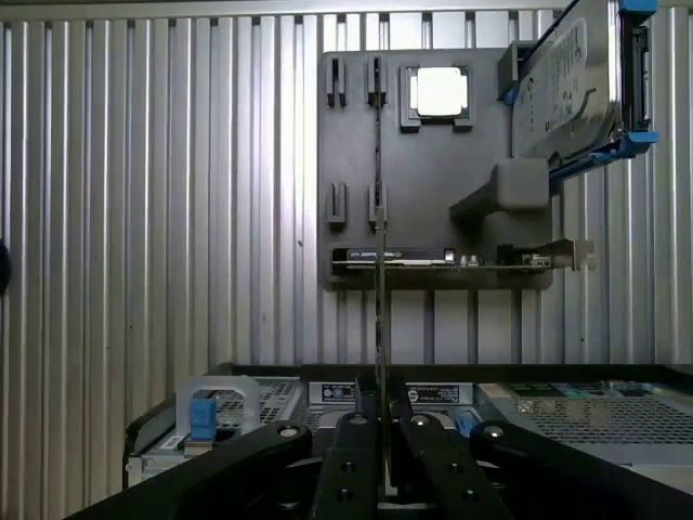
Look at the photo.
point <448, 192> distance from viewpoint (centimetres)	37.9
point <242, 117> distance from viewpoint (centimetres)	39.4
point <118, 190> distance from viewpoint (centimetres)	39.6
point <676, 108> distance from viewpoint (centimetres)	38.2
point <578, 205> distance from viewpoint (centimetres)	38.4
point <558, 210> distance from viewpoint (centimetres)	38.5
